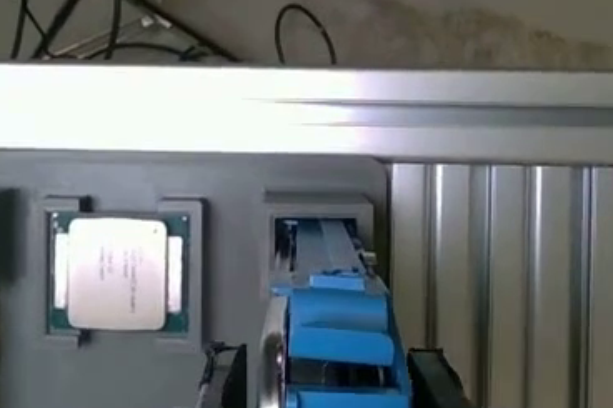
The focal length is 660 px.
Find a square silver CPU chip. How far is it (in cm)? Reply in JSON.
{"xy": [117, 255], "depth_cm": 24.6}
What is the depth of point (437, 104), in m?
0.264
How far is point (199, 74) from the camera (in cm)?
26.6
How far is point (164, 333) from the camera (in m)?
0.250
